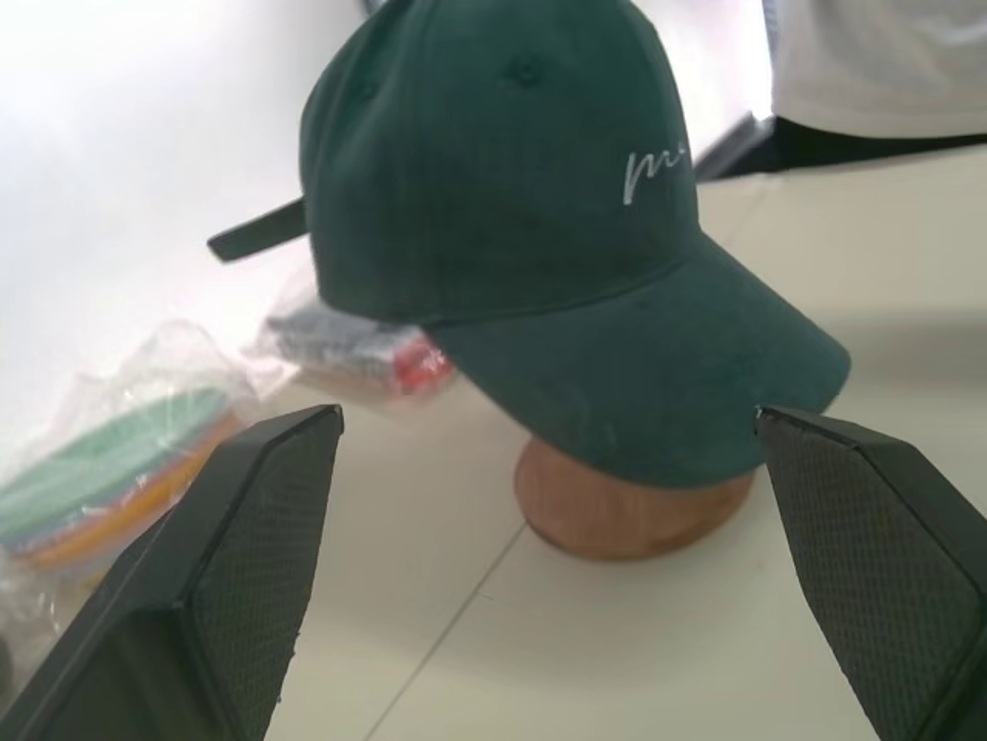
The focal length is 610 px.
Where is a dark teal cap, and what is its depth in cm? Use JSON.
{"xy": [498, 181], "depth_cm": 20.3}
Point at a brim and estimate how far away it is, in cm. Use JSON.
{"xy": [645, 382], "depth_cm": 21.7}
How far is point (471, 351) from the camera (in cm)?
22.5
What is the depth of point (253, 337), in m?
0.626
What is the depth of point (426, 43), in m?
0.199
